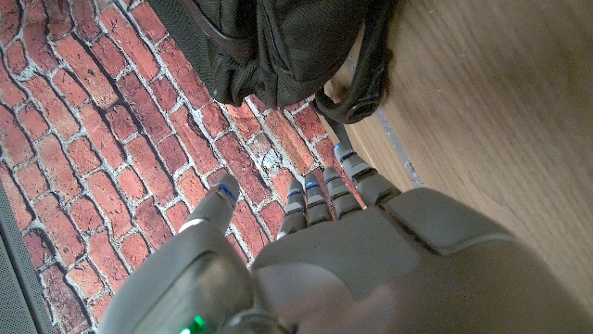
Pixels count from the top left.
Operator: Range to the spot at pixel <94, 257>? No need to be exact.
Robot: around 53 cm
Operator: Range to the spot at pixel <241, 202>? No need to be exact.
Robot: around 54 cm
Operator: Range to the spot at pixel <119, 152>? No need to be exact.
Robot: around 55 cm
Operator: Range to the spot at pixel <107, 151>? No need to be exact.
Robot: around 56 cm
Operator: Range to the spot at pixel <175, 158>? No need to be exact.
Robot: around 55 cm
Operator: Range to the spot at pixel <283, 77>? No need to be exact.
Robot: around 17 cm
